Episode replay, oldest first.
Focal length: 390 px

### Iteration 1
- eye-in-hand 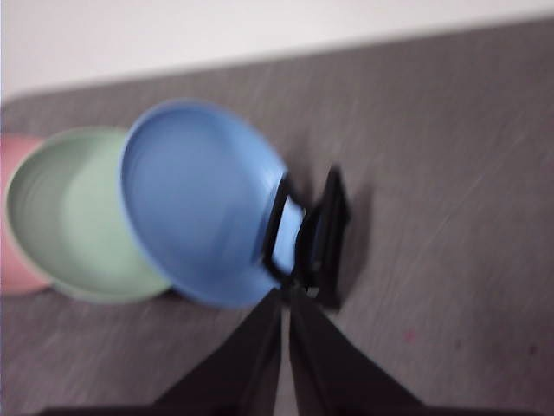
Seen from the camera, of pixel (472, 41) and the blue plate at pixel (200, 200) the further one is pixel (472, 41).
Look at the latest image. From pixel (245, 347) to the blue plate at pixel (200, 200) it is 30 cm.
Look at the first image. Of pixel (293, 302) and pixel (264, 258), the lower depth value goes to pixel (293, 302).

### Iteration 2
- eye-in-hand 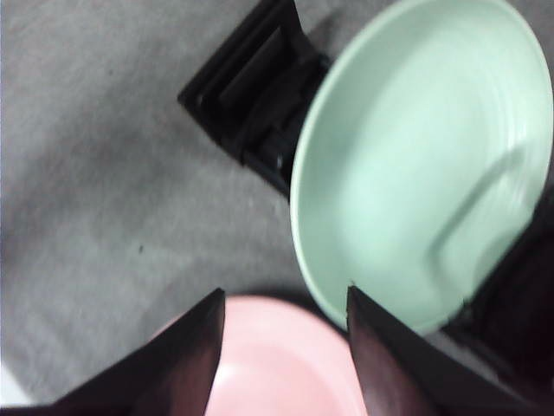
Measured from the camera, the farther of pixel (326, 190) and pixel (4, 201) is pixel (4, 201).
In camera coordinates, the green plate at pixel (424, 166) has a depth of 26 cm.

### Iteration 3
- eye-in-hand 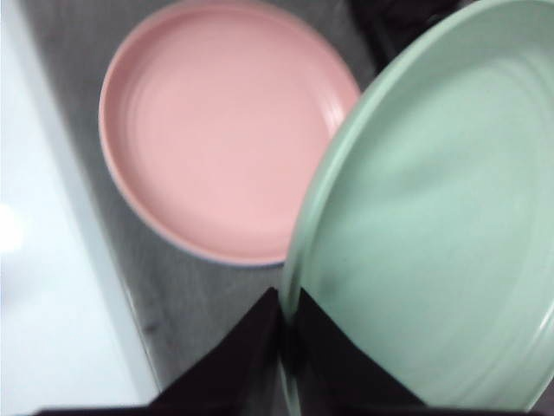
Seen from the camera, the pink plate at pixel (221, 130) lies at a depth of 31 cm.
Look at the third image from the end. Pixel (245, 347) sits 8 cm from the camera.
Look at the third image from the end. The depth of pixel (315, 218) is 41 cm.
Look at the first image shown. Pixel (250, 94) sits 65 cm from the camera.
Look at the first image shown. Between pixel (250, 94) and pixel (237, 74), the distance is 9 cm.
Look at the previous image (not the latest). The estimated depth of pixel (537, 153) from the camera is 27 cm.
